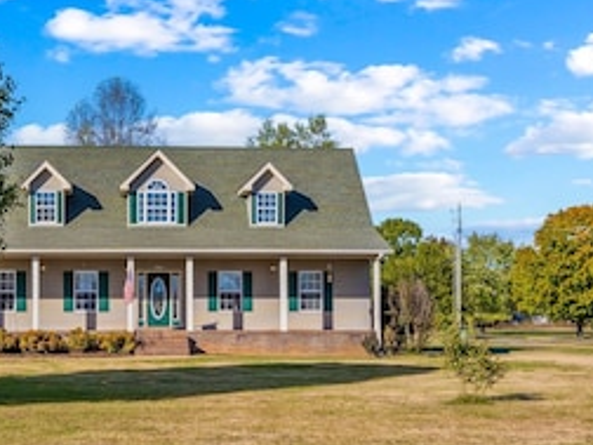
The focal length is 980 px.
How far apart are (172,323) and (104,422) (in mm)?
23901

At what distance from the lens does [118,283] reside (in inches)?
1554

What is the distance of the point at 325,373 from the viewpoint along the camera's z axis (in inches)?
1115

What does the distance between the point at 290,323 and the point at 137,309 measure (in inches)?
248

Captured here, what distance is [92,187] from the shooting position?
41.5m

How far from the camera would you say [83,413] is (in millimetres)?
17232

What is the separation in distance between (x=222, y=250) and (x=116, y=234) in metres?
4.49

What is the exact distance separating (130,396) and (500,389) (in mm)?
8583

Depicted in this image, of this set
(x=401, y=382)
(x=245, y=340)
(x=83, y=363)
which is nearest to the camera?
(x=401, y=382)

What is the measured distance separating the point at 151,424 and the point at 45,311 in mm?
24600

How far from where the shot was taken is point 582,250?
77.6 metres

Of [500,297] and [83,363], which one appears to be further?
[500,297]

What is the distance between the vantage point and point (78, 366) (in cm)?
3096

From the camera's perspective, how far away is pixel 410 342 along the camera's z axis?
132 ft

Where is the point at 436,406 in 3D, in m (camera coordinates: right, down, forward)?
(2.67, 3.55, 19.09)

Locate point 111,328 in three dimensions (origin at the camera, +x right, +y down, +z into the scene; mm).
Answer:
(-7499, 4291, 39083)

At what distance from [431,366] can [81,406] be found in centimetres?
1629

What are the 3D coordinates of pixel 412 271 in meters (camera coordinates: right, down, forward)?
(5.66, 2.51, 49.43)

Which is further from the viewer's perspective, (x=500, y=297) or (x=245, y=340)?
(x=500, y=297)

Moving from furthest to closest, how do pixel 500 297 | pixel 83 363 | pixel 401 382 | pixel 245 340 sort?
pixel 500 297 > pixel 245 340 > pixel 83 363 > pixel 401 382

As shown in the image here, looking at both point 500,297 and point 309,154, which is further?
point 500,297

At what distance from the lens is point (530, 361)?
35.1 m

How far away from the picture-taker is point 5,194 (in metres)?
19.7
